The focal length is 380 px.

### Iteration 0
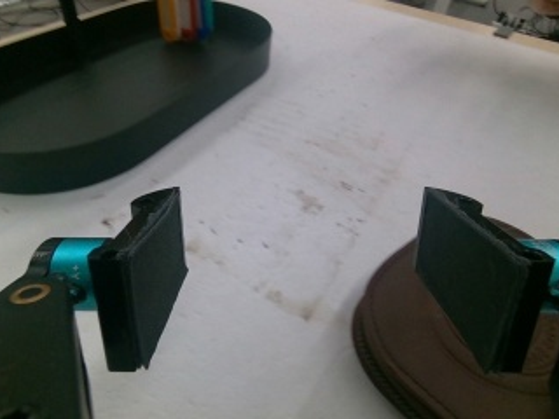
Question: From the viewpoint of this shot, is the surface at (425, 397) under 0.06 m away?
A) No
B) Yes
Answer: A)

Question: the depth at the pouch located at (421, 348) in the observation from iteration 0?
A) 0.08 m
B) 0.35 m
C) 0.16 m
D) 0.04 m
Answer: C)


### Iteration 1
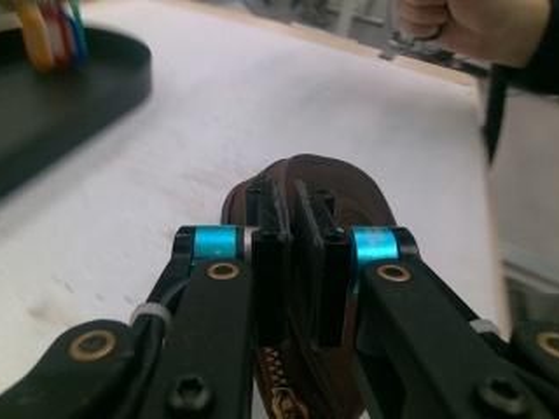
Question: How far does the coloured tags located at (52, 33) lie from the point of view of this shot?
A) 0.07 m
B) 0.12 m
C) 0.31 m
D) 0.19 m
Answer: C)

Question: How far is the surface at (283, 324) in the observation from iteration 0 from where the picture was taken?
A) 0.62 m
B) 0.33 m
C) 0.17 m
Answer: C)

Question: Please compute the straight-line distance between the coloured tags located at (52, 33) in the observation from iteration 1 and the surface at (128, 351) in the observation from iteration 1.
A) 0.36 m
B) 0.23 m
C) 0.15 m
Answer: A)

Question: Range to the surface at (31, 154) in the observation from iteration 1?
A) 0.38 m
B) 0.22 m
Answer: B)

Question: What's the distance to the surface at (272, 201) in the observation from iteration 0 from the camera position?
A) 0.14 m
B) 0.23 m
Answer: B)

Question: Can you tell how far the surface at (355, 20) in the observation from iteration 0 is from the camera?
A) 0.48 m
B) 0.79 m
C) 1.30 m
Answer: A)

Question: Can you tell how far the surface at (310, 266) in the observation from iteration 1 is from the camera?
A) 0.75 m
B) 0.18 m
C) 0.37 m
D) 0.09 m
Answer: D)

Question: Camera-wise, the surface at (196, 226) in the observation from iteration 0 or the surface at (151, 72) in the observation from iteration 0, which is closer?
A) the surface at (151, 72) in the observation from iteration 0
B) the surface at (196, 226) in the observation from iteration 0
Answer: B)

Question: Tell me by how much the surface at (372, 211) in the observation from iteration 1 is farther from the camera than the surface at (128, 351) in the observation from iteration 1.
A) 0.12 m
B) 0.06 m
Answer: A)

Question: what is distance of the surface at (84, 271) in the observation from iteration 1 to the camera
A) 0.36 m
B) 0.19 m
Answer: B)

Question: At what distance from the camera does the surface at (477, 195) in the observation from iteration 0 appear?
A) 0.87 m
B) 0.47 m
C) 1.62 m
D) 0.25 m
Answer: D)

